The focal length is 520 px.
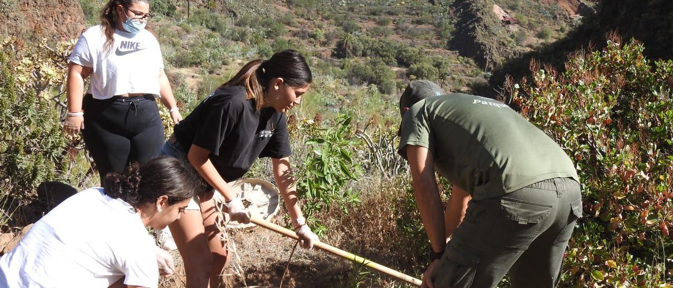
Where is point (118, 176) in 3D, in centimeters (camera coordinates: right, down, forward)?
(-73, 11, 175)

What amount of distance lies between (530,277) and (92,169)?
3.22 meters

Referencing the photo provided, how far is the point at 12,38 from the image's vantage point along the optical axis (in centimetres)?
541

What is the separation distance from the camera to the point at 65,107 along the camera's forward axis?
4.61 meters

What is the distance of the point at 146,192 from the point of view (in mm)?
1708

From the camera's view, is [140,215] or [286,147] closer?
[140,215]

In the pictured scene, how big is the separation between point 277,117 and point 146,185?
0.74 meters

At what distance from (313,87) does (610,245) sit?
1923 centimetres

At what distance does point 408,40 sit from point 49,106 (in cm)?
3514

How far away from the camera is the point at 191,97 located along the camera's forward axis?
15555 mm

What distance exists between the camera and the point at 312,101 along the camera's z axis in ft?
40.6

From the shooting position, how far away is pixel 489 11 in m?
37.1

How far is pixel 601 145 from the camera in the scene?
2.81 m

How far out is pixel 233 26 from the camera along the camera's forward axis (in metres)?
32.0

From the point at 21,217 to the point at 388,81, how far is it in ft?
74.5

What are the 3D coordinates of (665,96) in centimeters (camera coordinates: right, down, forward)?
(216, -31, 341)

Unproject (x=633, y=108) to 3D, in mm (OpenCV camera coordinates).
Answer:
(1947, -232, 3402)

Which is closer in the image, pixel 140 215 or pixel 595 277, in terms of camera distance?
pixel 140 215

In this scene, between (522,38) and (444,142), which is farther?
(522,38)

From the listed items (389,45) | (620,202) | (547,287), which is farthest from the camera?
(389,45)

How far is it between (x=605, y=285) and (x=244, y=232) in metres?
2.23

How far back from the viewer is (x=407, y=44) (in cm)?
3544

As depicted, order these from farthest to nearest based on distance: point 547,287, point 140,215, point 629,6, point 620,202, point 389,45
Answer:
point 389,45, point 629,6, point 620,202, point 547,287, point 140,215
